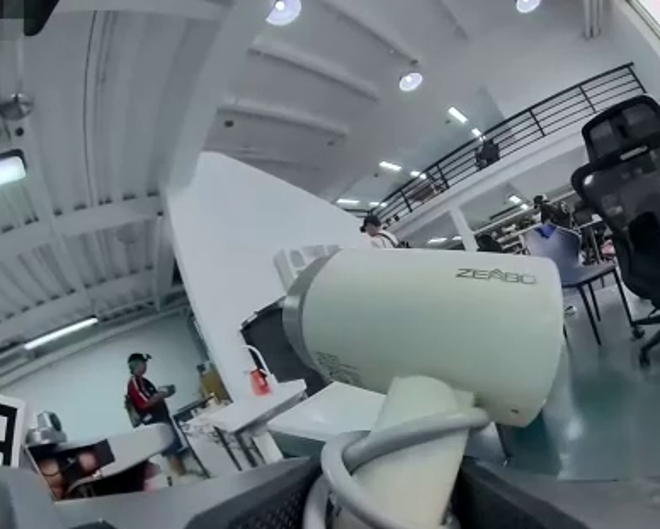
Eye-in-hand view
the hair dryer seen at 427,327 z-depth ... 0.1 meters
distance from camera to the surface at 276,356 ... 1.8 meters
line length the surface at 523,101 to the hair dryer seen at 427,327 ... 7.0 meters
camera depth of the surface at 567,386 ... 0.8 meters
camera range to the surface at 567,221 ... 2.5 meters
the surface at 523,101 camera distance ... 4.4 meters
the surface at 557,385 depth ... 0.8 meters
